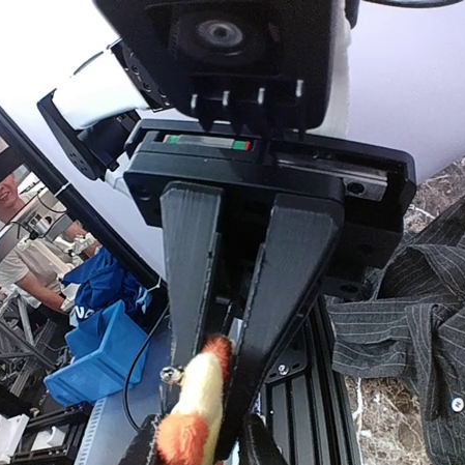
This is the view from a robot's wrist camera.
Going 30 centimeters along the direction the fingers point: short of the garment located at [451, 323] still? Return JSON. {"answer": false}
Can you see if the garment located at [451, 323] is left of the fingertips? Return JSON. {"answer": false}
